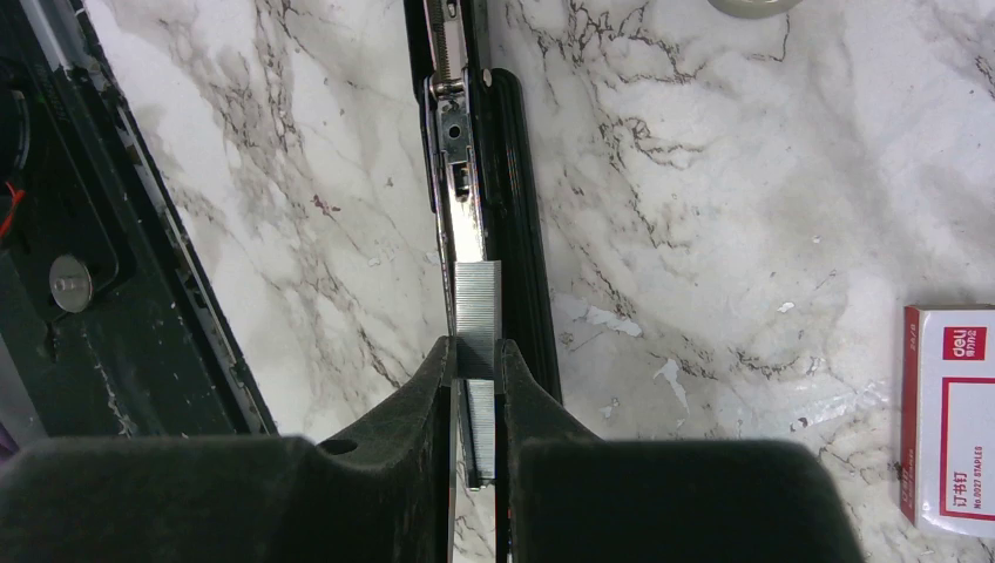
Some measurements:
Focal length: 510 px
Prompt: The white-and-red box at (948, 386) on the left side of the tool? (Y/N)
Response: N.

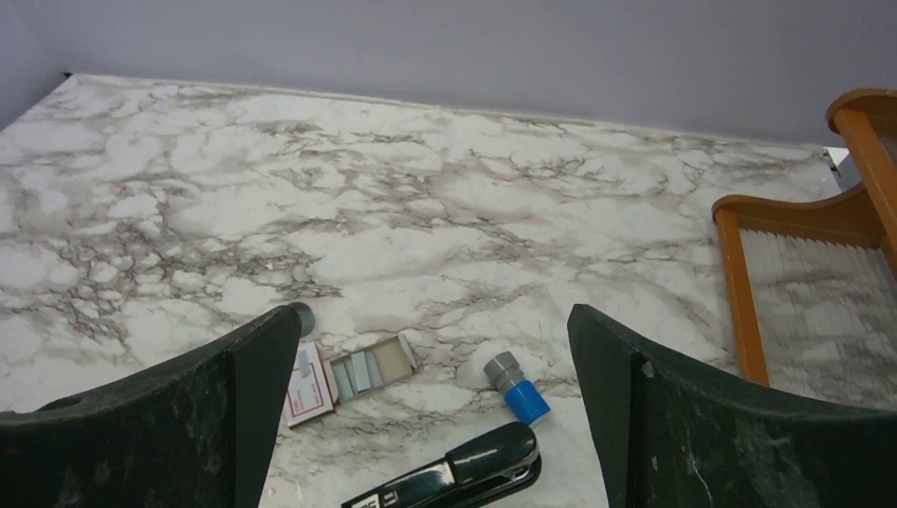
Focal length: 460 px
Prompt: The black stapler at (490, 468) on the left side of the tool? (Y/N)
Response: N.

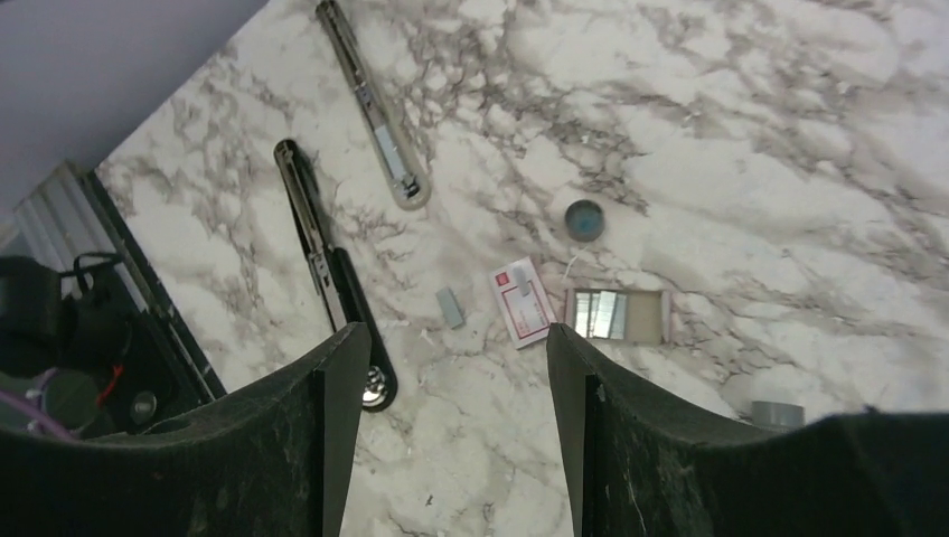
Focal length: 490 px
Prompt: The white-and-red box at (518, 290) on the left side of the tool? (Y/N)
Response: N.

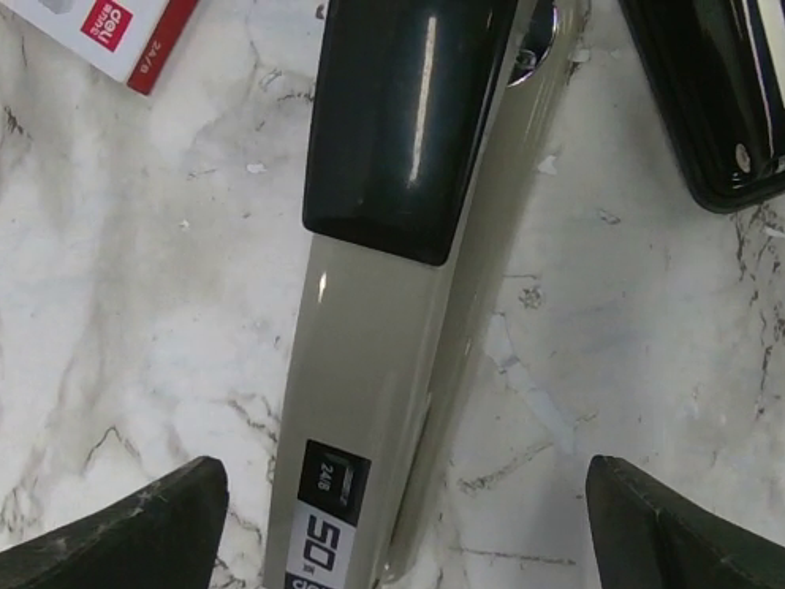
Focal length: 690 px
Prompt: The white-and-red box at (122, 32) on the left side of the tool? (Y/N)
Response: Y.

